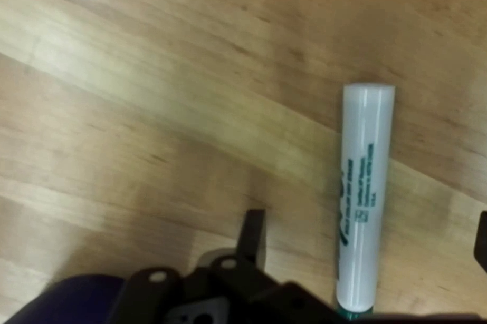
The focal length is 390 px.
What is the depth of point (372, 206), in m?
0.15
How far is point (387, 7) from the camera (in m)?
0.14
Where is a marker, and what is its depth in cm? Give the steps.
Pixel: (366, 193)
Edges: (340, 198), (384, 202)
Span in pixels = √((384 − 340)² + (202 − 198)²) = 44 px
Real span ≈ 1.7 cm
Distance from the camera = focal length × real span / span in pixels = 390 × 1.7 / 44 = 15.1 cm
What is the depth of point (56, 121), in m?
0.15
